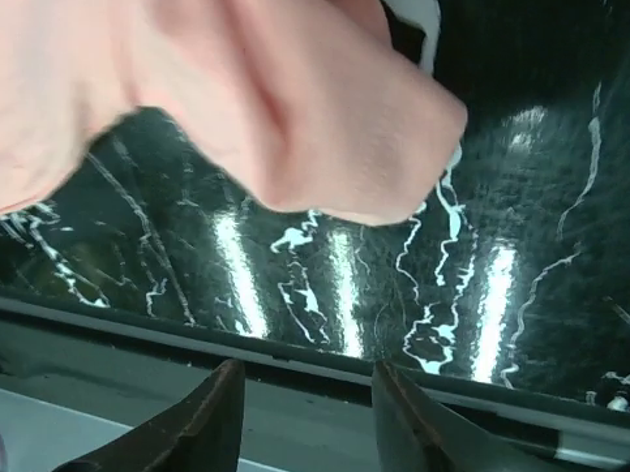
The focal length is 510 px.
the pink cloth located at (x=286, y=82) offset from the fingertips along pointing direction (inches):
2.0
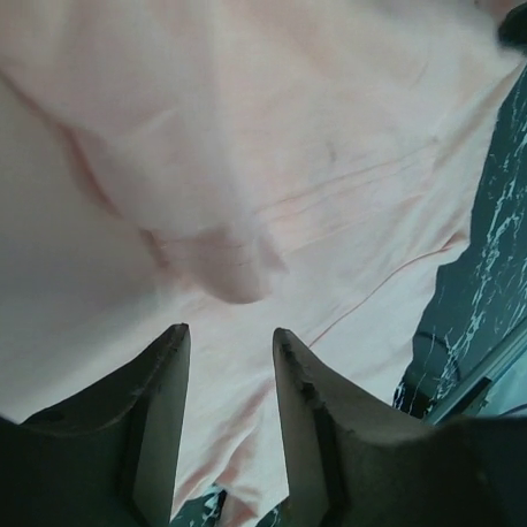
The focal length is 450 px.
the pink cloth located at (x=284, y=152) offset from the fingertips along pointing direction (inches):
2.3
